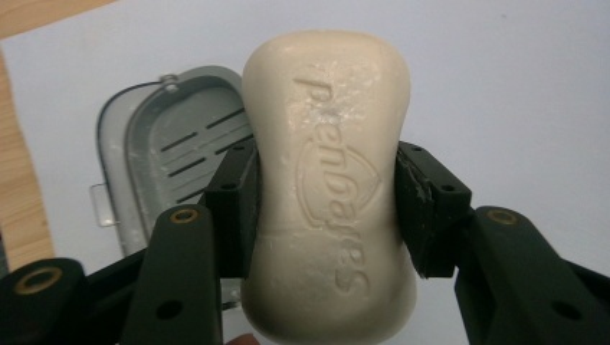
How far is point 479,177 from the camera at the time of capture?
210 mm

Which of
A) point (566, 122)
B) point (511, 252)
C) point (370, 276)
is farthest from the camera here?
point (566, 122)

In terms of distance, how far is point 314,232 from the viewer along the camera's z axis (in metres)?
0.084

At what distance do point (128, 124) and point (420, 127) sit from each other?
184 mm

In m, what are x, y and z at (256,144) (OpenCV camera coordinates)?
(-0.016, -0.009, 0.101)

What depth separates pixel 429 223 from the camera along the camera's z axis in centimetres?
7.6

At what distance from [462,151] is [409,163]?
0.482 feet

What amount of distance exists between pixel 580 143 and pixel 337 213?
22.6 centimetres

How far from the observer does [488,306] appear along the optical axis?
2.55 inches

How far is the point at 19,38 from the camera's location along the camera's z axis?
0.709ft

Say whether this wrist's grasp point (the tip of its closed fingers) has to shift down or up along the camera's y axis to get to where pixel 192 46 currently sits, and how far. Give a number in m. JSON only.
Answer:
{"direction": "up", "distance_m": 0.085}

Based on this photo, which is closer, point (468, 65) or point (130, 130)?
point (130, 130)

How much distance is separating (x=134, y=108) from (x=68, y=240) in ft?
0.326

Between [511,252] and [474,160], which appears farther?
[474,160]

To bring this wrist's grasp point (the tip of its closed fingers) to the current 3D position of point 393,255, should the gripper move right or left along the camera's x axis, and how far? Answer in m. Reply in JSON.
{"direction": "right", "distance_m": 0.020}

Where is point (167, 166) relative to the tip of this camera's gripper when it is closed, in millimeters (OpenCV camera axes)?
(-83, 1, 70)

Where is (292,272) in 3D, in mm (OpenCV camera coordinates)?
(-3, 26, 83)

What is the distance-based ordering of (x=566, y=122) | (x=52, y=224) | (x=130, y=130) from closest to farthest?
(x=130, y=130) < (x=52, y=224) < (x=566, y=122)

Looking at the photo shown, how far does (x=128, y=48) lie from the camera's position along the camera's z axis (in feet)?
0.718

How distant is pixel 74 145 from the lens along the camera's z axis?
8.04 inches

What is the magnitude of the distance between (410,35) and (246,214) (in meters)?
0.211

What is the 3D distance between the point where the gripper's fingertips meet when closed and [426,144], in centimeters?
13.3

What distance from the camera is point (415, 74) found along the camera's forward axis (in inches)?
8.87

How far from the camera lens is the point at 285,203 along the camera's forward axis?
8.6 centimetres

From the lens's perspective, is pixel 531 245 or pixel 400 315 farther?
pixel 400 315

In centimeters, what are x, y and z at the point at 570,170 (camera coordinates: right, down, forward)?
(18.1, -0.2, 21.1)

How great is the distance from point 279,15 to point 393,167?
18.4 cm
